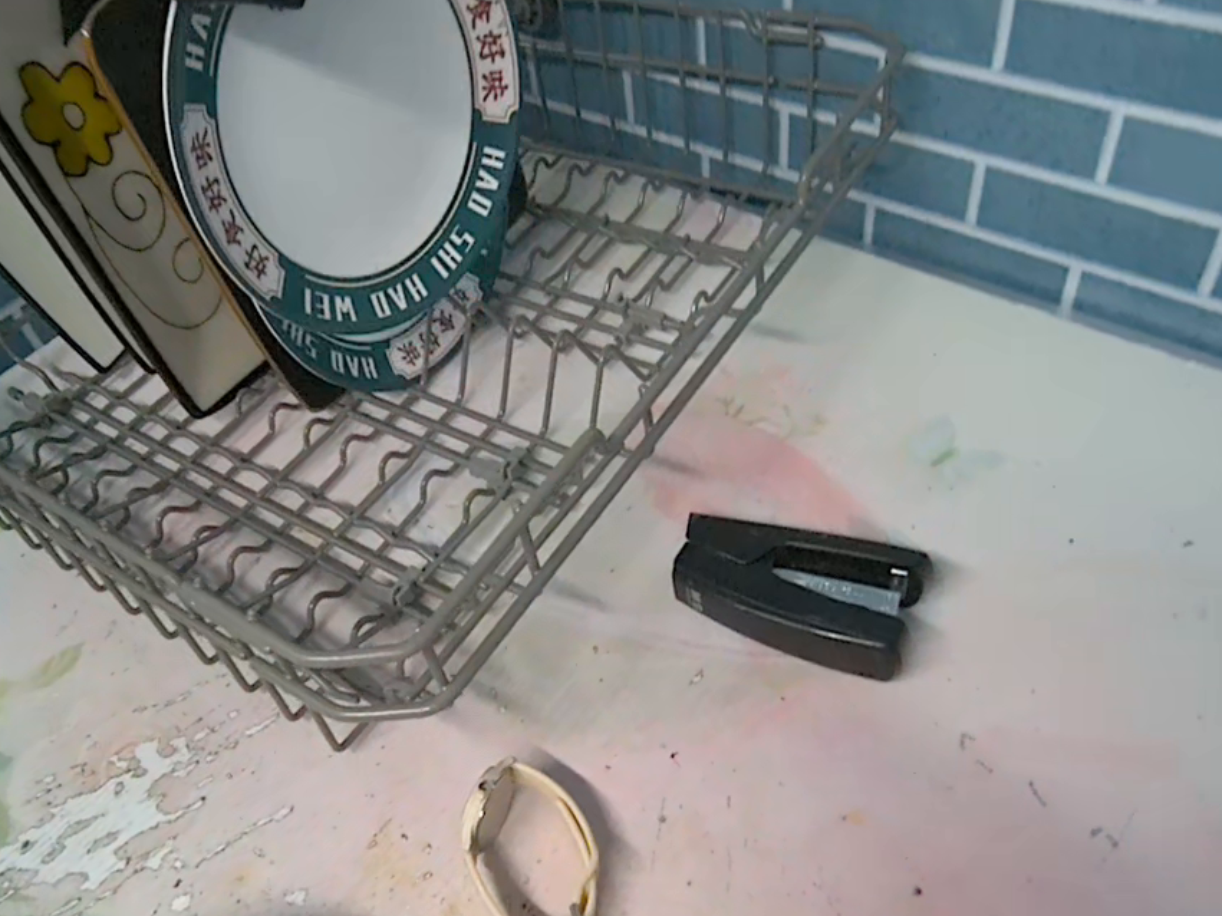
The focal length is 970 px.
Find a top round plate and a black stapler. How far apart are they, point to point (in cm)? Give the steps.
Top round plate: pixel (346, 104), depth ≈ 42.0 cm
Black stapler: pixel (816, 595), depth ≈ 39.6 cm
Offset in the image plane ≈ 27.9 cm
Depth offset = 42.0 - 39.6 = 2.4 cm
Straight-line distance = sqrt(offset in the image plane^2 + depth offset^2) = sqrt(27.9^2 + 2.4^2) = 28.0 cm
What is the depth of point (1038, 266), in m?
0.544
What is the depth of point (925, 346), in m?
0.513
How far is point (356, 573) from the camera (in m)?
0.465
